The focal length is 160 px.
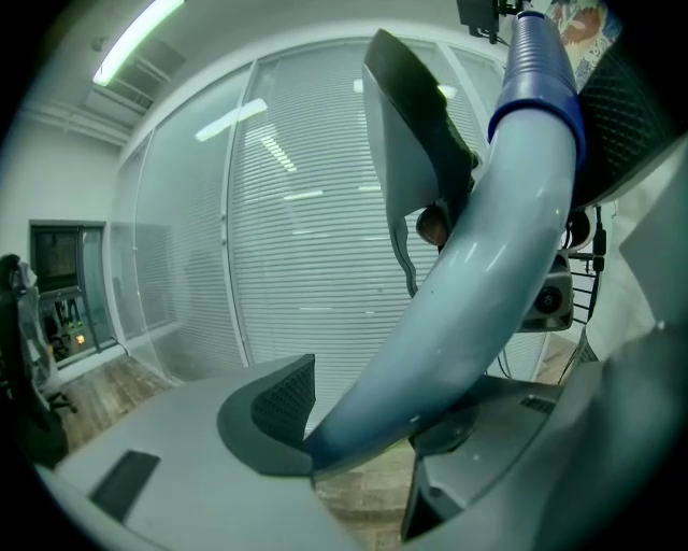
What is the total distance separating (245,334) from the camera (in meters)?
0.681

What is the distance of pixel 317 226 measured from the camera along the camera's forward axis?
591 millimetres

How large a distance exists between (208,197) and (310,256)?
0.637 m

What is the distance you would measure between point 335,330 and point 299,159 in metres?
0.714

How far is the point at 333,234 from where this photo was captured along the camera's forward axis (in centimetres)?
58.9

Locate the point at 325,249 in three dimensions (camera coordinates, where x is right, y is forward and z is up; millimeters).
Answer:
(-90, 599, 94)

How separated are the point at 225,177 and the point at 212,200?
0.131 m

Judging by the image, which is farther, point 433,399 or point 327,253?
point 327,253

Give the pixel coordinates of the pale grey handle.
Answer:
(474,280)

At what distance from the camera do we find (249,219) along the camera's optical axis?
0.612m

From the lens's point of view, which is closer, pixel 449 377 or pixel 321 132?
pixel 449 377

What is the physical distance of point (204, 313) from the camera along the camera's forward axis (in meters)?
0.689

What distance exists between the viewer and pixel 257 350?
68.6 centimetres

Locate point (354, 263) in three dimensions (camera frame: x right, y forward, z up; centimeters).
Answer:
(1.8, 59.4, 4.1)

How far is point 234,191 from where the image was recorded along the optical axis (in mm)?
602

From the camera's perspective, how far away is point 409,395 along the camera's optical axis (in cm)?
6.2

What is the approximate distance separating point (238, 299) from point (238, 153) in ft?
2.307

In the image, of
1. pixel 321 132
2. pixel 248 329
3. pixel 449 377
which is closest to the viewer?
pixel 449 377
